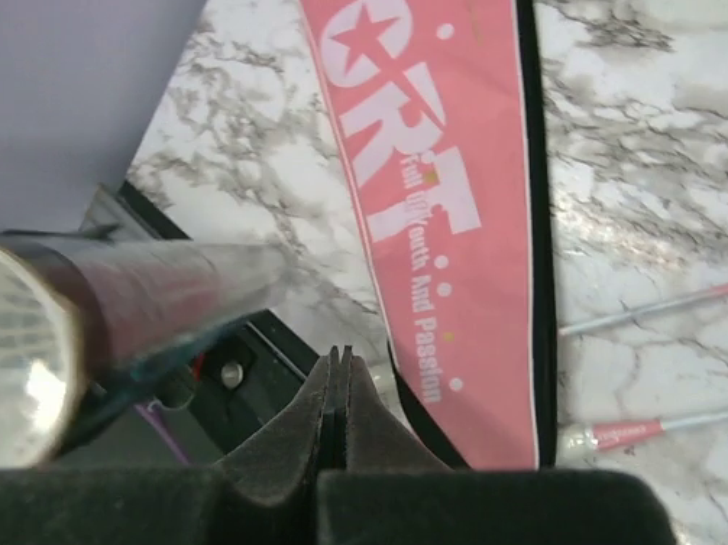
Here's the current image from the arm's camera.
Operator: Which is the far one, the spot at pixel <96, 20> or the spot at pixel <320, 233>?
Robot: It would be the spot at pixel <96, 20>.
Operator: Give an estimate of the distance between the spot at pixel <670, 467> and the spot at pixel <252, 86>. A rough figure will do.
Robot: It comes to 0.57 m.
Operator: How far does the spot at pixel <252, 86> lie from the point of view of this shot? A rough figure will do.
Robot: Looks like 0.67 m.
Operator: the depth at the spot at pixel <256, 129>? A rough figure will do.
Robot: Somewhere near 0.66 m.
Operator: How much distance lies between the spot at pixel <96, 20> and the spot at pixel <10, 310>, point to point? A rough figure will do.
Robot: My estimate is 0.67 m.
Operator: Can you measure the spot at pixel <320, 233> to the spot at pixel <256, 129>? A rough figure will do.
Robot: Close to 0.16 m.
